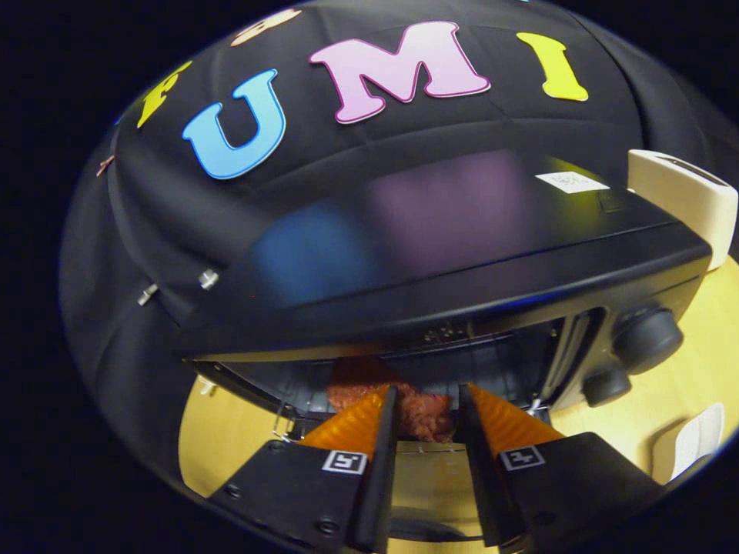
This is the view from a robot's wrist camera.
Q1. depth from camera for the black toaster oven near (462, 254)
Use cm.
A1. That's 8.4 centimeters.

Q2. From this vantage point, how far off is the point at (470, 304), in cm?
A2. 6.6 centimeters.

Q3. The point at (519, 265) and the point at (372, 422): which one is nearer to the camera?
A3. Closer: the point at (519, 265)

